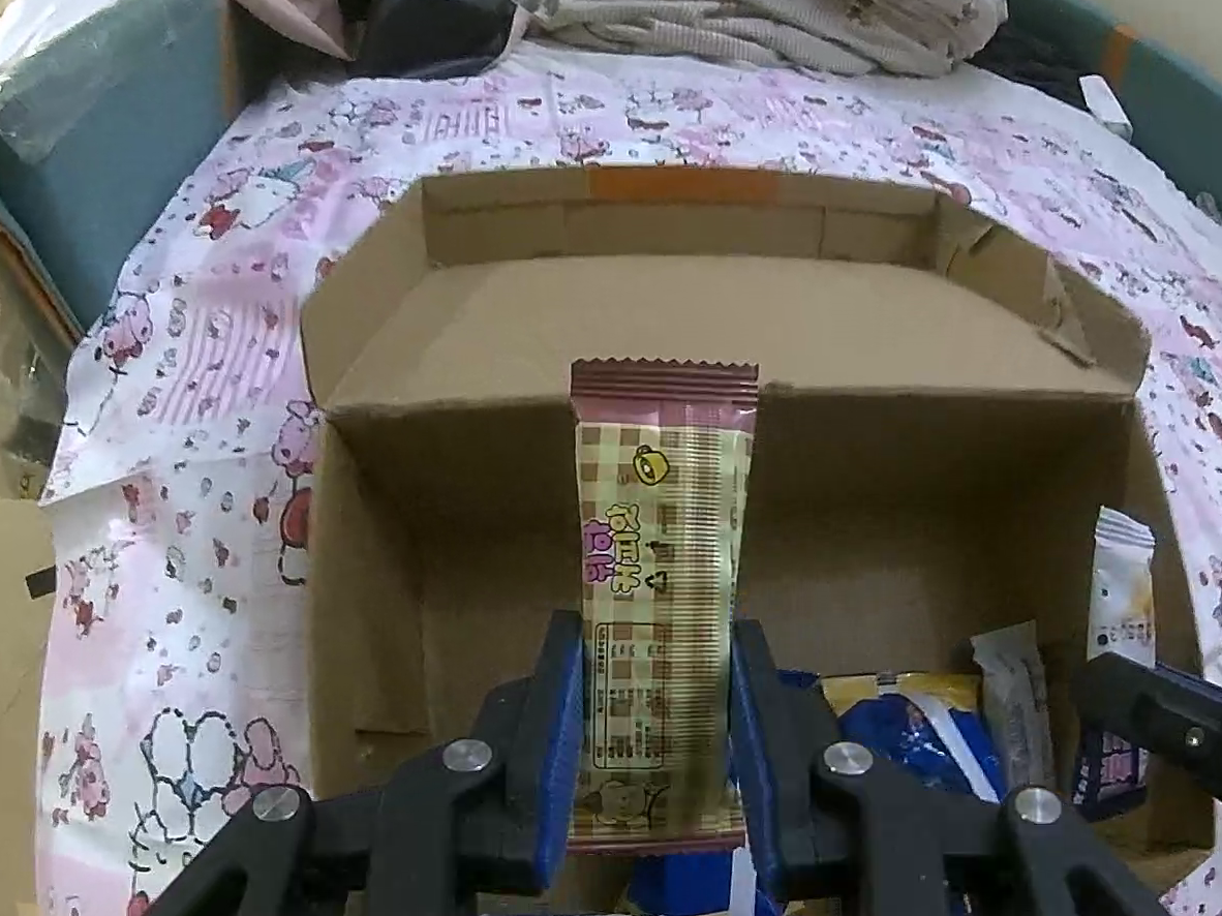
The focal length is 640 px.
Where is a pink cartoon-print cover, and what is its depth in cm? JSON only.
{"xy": [164, 455], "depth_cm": 28.0}
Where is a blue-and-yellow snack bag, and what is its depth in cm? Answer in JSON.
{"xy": [909, 724], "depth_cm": 20.8}
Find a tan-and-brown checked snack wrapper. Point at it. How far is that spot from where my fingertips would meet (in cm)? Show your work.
Where the fingertips would meet: pixel (652, 642), depth ≈ 13.1 cm
Tan-and-brown checked snack wrapper: pixel (661, 610), depth ≈ 11.4 cm
Ahead = object depth - fingertip depth = 11.4 - 13.1 = -1.7 cm
Right of the fingertips ≈ 0.2 cm
Down from the fingertips ≈ -1.0 cm
Total distance = sqrt(ahead^2 + right^2 + down^2) = sqrt((-1.7)^2 + 0.2^2 + (-1.0)^2) = 2.0 cm
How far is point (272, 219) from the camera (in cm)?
39.4
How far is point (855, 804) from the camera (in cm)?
7.0
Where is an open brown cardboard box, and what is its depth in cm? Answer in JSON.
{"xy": [382, 600], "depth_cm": 18.6}
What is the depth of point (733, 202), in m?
0.310
